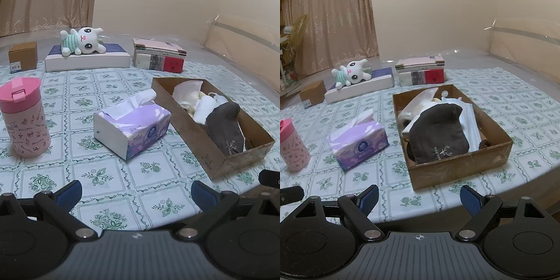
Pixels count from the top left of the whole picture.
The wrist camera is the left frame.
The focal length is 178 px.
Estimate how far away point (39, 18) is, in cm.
153.2
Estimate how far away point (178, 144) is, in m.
0.395
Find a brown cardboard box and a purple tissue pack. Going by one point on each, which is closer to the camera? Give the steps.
Brown cardboard box: at (201, 141), depth: about 34.6 cm
Purple tissue pack: at (134, 126), depth: about 31.4 cm
Compare the depths: 31.4 < 34.6
Closer to the camera: purple tissue pack
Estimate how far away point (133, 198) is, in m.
0.282
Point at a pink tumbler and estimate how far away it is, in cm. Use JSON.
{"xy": [23, 117], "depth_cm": 25.7}
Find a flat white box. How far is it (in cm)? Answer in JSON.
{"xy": [87, 59], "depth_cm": 64.6}
